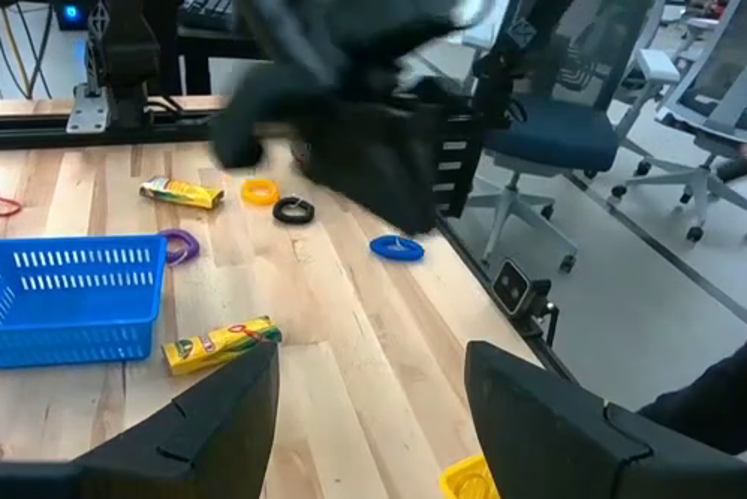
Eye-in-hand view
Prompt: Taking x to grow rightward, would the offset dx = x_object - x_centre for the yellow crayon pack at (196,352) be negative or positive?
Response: negative

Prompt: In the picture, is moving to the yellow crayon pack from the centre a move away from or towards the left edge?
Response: towards

